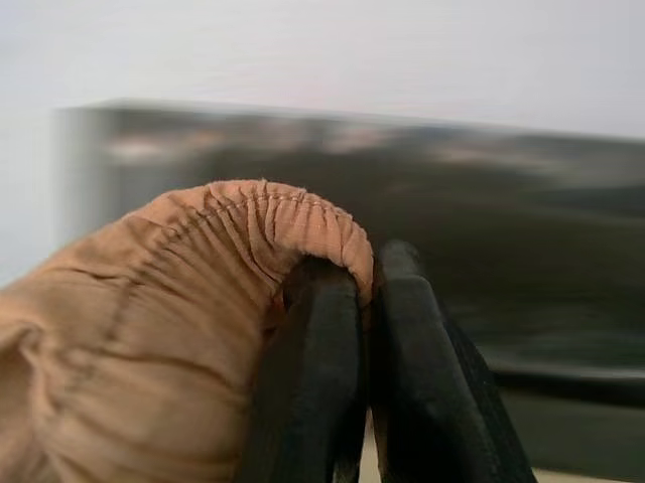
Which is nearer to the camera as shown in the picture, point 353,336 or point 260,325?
point 353,336

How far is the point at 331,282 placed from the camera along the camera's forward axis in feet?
0.24

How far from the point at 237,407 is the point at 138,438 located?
16mm

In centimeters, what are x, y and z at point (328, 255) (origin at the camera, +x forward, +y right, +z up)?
(7.7, 0.1, -0.3)

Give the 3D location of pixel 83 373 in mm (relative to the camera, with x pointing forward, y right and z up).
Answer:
(66, -39, -22)

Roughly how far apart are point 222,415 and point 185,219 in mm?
38

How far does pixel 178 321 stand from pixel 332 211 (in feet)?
0.12

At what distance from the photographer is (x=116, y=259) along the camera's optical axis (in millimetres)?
77

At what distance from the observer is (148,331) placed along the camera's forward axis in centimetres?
7.2

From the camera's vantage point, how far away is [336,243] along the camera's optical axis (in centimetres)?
7.8

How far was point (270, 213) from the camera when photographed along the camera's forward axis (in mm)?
84

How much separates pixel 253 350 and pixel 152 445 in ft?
0.08

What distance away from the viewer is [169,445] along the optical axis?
65 mm

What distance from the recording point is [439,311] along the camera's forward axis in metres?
0.07

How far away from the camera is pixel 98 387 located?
6.6 cm

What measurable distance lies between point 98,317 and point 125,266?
0.034 feet

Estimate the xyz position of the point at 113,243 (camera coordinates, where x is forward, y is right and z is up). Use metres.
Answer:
(0.080, -0.041, -0.001)

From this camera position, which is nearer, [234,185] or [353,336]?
[353,336]

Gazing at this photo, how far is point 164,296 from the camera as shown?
77 mm
